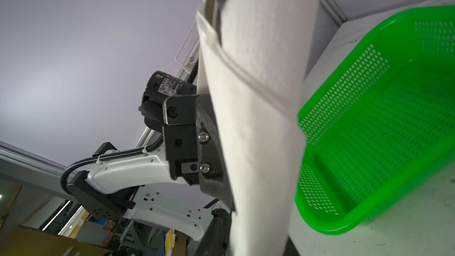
Question: How long is a straight line from the fingertips to the green basket at (405, 106)? Tell me briefly.
Answer: The gap is 0.415m.

